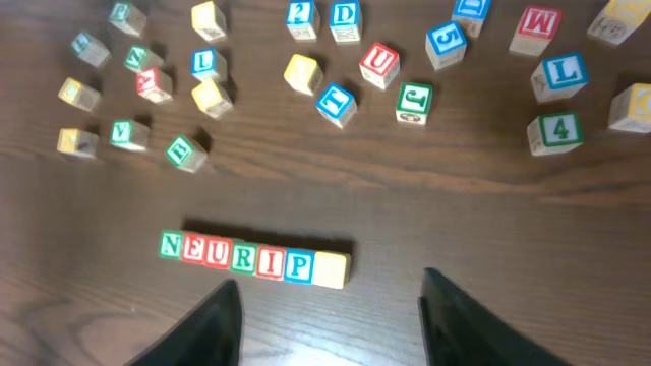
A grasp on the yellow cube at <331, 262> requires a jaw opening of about 3.3 cm.
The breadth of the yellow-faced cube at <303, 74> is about 3.9 cm.
